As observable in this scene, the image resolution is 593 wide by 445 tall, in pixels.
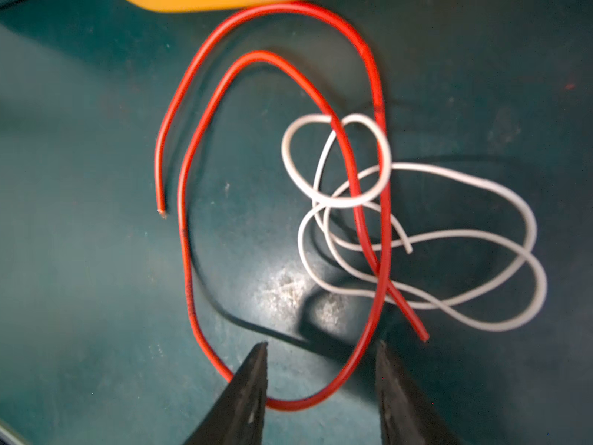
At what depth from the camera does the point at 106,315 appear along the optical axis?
165 millimetres

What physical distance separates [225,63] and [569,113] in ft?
0.409

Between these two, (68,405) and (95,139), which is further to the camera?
(68,405)

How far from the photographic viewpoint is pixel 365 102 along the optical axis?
89mm

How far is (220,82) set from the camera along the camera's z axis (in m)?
0.110

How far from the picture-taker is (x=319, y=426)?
112mm

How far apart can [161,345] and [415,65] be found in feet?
0.576

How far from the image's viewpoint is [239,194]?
115 mm

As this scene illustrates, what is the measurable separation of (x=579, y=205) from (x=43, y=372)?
1.062 feet

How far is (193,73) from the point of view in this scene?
11.6 cm

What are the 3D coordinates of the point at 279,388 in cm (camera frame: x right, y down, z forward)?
(-0.7, 7.1, 11.8)

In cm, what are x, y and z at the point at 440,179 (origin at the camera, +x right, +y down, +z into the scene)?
(5.0, -1.4, 8.2)

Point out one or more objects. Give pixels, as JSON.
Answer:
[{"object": "loose red cable", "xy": [184, 230]}, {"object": "thin white cable", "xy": [493, 324]}]

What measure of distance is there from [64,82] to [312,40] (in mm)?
157

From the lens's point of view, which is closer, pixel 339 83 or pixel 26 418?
pixel 339 83

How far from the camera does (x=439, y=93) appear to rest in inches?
3.11

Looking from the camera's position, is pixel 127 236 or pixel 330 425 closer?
pixel 330 425

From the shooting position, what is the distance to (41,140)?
0.172m
